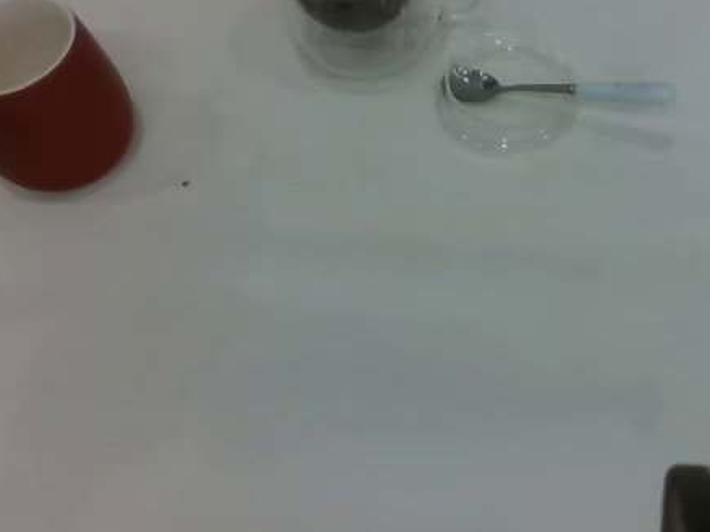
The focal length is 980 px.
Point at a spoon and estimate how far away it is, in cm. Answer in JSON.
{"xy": [473, 86], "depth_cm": 60.8}
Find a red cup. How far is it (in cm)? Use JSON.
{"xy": [38, 96], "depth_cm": 53.1}
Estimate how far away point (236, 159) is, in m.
0.59
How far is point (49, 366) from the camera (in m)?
0.53
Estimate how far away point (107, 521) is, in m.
0.48
